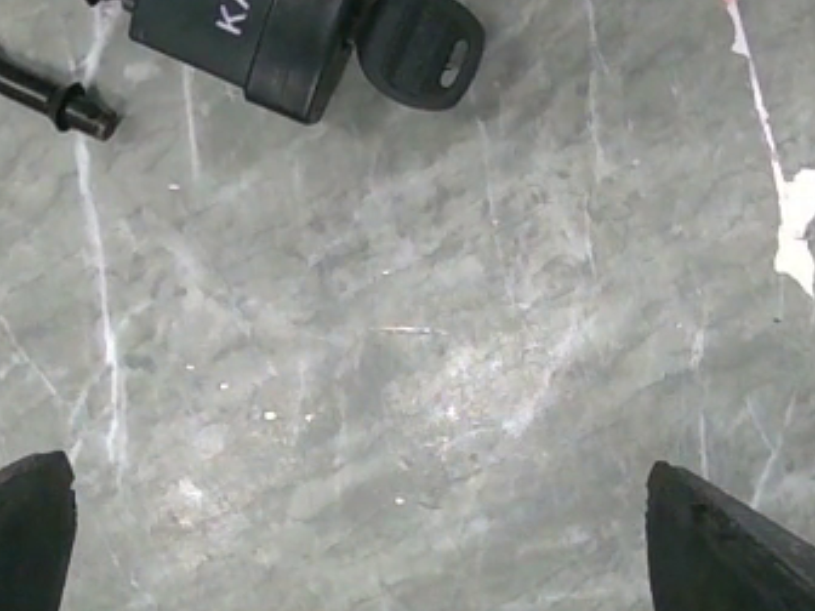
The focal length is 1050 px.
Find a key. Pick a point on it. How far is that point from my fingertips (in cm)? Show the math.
Where the fingertips would meet: at (356, 481), depth ≈ 14.9 cm
Key: at (420, 35), depth ≈ 24.2 cm
Forward = object depth - fingertip depth = 24.2 - 14.9 = 9.3 cm
Right of the fingertips ≈ 1.1 cm
Down from the fingertips ≈ -9.2 cm
Distance = sqrt(forward^2 + right^2 + down^2) = sqrt(9.3^2 + 1.1^2 + (-9.2)^2) = 13.1 cm
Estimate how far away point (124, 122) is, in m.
0.27
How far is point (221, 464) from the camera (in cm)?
30.2
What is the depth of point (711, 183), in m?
0.27
